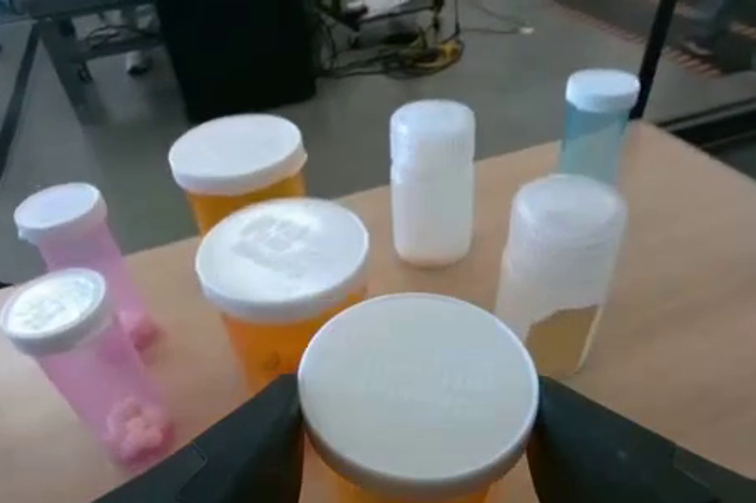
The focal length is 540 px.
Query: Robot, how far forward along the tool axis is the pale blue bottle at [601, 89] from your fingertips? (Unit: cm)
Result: 13 cm
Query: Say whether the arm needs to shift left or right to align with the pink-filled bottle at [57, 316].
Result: left
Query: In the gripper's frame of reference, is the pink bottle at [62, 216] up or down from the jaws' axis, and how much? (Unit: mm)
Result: 24 mm up
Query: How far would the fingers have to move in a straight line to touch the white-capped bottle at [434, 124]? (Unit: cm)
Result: 12 cm
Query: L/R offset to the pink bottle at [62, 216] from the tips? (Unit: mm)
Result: 107 mm left
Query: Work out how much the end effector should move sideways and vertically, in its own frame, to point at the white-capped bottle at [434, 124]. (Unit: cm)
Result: 1 cm right, 5 cm up
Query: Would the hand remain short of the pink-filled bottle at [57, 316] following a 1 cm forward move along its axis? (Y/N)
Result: Y
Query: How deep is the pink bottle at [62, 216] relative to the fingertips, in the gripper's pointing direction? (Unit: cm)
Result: 7 cm
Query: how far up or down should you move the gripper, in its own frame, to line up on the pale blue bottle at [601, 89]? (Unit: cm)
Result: 6 cm up
